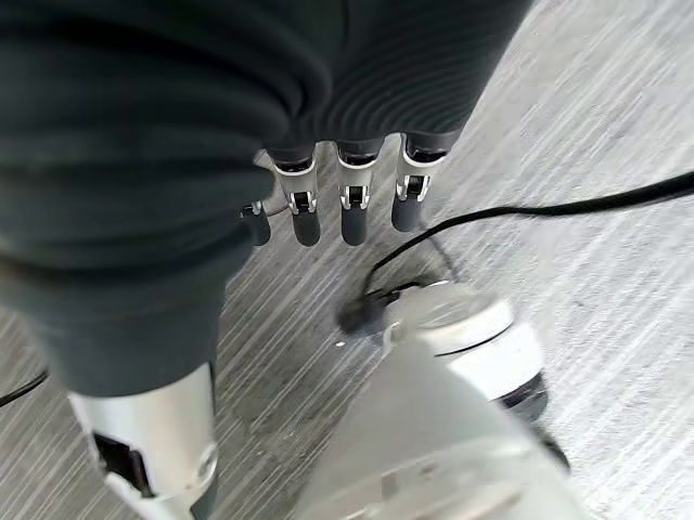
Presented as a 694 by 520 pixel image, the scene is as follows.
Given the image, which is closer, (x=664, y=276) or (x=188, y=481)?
(x=188, y=481)

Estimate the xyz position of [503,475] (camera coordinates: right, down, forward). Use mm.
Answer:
(74, 84, 145)

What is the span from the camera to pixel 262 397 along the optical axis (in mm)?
647

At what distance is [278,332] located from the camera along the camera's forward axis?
635mm

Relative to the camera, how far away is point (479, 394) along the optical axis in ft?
0.69

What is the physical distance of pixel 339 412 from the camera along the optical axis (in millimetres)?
620

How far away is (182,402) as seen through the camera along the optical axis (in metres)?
0.06

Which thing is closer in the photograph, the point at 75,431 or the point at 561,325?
the point at 561,325

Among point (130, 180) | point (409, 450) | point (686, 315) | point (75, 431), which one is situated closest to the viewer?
point (130, 180)

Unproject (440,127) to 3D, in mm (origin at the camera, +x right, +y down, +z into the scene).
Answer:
(33, -45, 102)

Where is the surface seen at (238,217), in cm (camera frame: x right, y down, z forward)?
(-1.7, -1.1, 6.5)

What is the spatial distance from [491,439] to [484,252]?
456 millimetres

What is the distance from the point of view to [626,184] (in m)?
0.52

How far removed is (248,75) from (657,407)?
2.440 feet

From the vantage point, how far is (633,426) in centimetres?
53.3

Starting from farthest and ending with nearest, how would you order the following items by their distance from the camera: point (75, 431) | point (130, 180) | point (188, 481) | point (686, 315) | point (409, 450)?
point (75, 431)
point (686, 315)
point (409, 450)
point (188, 481)
point (130, 180)

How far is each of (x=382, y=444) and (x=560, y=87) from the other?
61.7 centimetres

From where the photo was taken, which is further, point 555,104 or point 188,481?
point 555,104

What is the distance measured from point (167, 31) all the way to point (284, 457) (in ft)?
2.33

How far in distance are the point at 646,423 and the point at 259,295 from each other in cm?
66.7

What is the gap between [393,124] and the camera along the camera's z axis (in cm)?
9.2

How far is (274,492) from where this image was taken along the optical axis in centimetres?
65.2

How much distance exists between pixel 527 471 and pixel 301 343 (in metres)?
0.50
